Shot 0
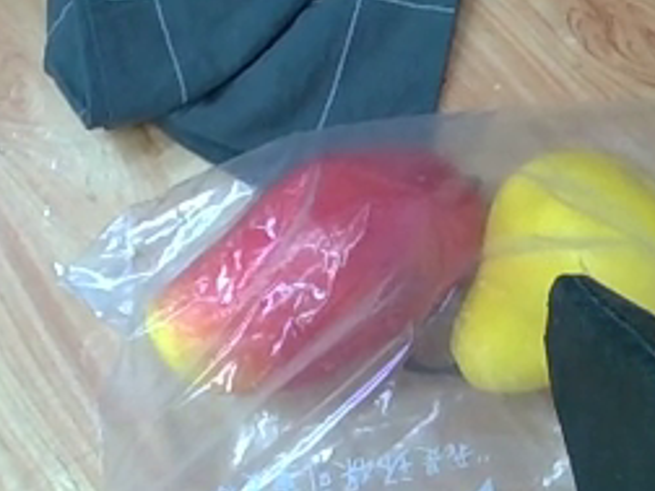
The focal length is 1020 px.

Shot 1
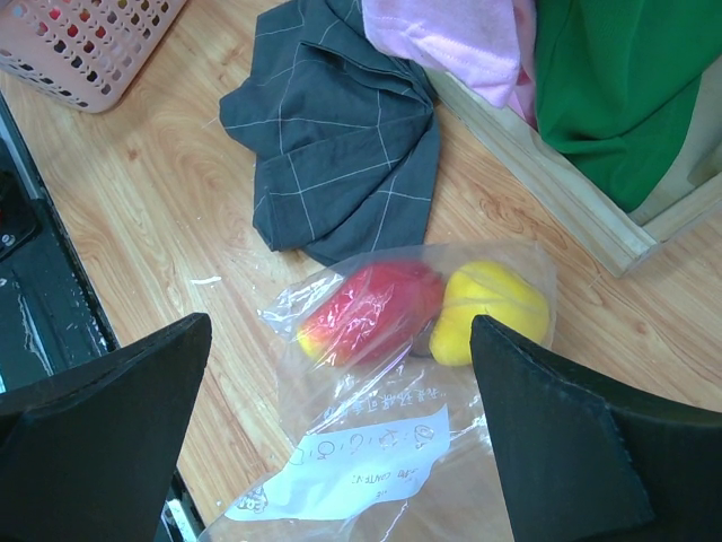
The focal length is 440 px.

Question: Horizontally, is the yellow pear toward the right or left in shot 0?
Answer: right

